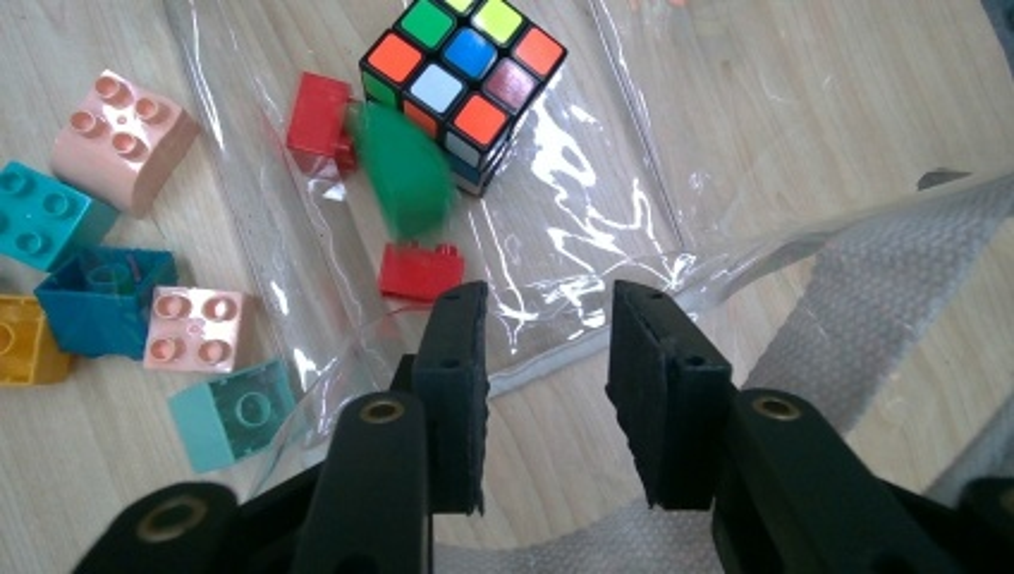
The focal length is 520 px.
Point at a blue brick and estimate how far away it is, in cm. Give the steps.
Location: (58, 221)
Edge pixels: (27, 265), (63, 184)
Apparent span = √((63 - 27)² + (265 - 184)²) = 89 px
Actual span ≈ 3.2 cm
Depth = focal length × actual span / apparent span = 520 × 3.2 / 89 = 18.7 cm
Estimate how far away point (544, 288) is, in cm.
24.3
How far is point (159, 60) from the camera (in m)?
0.222
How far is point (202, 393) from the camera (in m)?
0.186
